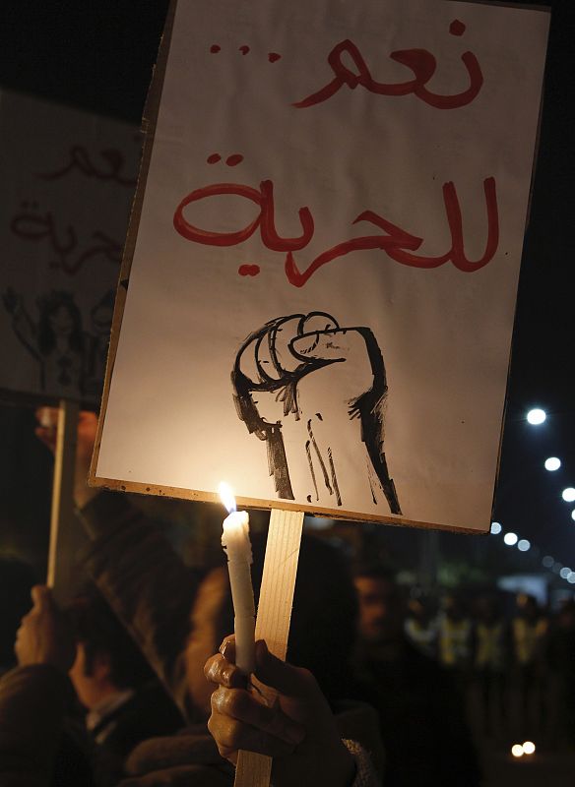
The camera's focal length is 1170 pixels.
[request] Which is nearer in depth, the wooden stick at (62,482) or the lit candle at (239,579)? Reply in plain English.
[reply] Closer: the lit candle
